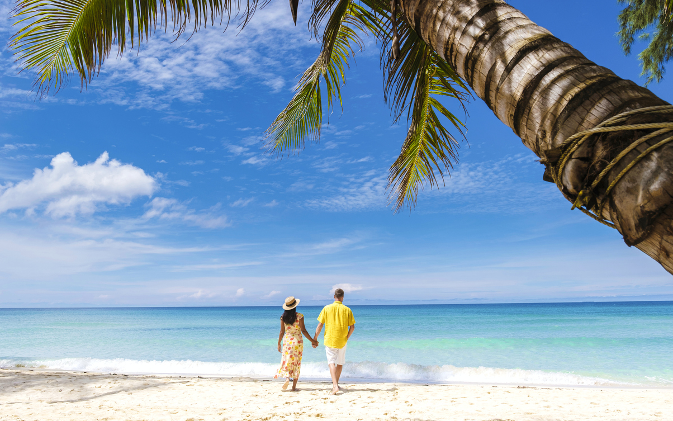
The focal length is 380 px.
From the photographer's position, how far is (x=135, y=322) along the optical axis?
1443 inches

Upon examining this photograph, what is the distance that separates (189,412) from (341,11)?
4939mm

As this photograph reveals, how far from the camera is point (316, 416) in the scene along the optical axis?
178 inches

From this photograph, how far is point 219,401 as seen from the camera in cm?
569

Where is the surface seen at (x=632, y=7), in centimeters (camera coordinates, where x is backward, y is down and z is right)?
(-812, -421, 615)

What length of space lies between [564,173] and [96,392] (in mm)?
7626

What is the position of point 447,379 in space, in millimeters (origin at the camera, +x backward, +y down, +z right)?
(-8976, 3998, 2618)

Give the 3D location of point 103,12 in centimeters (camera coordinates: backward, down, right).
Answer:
(-239, -126, -148)

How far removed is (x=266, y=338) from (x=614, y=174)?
21.9m

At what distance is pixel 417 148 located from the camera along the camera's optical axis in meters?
4.63

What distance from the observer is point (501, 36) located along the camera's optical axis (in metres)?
1.42

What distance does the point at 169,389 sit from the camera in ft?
21.7

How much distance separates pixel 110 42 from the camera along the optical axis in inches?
96.6

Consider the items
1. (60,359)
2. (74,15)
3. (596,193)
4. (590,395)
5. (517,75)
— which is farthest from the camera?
(60,359)

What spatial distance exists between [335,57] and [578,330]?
25781mm

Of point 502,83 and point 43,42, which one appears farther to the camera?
point 43,42

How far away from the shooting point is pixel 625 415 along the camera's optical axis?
5045mm

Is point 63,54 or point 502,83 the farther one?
point 63,54

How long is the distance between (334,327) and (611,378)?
8.60 meters

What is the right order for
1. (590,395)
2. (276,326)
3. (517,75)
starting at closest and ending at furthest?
(517,75) → (590,395) → (276,326)

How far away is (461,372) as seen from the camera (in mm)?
9472

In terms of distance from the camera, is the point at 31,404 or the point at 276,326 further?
the point at 276,326

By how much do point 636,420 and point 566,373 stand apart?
6247 millimetres
